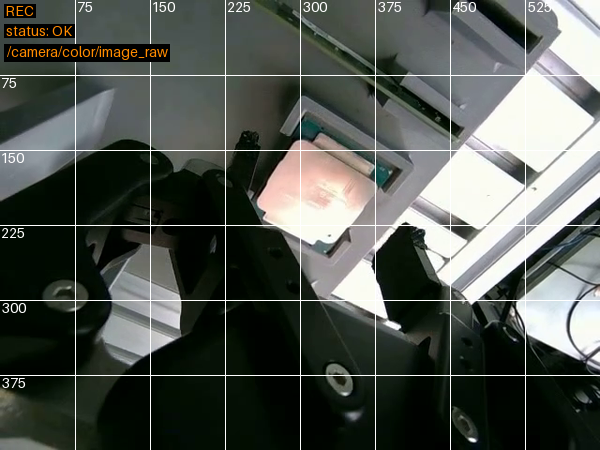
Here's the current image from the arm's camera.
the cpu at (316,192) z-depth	16.3 centimeters
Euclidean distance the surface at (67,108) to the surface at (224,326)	10.9 centimeters
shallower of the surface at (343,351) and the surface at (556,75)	the surface at (343,351)
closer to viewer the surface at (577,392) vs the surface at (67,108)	the surface at (67,108)
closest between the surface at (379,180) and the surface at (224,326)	the surface at (224,326)
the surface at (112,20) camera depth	14.1 centimeters
